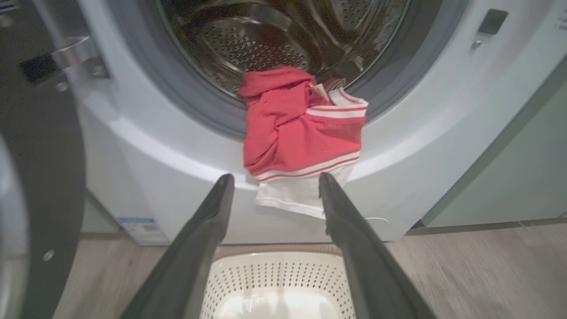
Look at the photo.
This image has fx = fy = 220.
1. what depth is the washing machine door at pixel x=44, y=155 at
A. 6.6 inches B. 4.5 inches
A
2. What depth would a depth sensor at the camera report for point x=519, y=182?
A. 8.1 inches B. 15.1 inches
B
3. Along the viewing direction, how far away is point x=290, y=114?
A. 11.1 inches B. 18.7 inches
A
